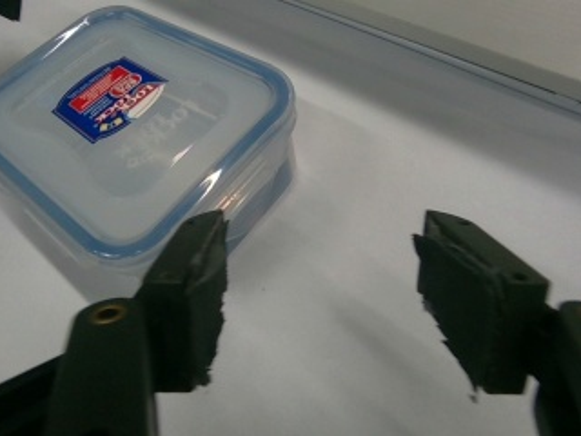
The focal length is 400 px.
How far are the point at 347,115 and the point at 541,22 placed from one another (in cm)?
10.2

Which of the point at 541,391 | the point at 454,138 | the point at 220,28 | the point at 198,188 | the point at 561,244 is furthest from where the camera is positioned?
the point at 220,28

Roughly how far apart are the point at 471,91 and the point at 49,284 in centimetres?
21.5

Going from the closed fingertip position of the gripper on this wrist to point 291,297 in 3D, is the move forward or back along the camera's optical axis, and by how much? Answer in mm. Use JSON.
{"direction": "forward", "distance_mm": 42}

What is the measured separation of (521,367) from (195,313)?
60mm

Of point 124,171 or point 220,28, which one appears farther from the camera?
point 220,28

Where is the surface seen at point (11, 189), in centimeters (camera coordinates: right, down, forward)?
(-9.9, -1.0, 13.9)

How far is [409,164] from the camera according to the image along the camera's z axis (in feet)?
0.582

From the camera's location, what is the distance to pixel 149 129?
0.142 meters

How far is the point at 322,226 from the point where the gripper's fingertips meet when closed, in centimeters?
5.6

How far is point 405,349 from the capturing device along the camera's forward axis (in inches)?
5.49

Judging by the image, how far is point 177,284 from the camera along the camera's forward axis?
0.068m

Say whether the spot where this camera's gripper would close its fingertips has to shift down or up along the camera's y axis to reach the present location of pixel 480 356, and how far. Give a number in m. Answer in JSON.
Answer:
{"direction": "down", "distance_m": 0.020}

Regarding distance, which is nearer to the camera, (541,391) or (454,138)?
(541,391)

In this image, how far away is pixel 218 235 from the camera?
8.9 cm

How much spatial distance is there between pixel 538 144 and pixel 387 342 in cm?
11.1

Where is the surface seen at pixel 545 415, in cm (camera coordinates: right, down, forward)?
(4.3, 3.3, 6.6)

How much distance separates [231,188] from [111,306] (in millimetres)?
72

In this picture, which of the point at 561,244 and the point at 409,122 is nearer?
the point at 561,244

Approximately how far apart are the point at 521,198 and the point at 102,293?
179 millimetres

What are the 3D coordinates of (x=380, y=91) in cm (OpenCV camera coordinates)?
(4.6, -6.5, 20.1)

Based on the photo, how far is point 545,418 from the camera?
0.066 m

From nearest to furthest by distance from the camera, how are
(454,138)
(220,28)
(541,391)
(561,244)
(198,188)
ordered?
1. (541,391)
2. (198,188)
3. (561,244)
4. (454,138)
5. (220,28)

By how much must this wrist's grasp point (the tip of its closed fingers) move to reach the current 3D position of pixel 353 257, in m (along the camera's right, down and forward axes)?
(0.017, 0.009, 0.047)

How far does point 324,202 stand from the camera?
174 mm

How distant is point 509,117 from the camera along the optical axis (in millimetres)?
182

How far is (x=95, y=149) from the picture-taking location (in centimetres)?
14.1
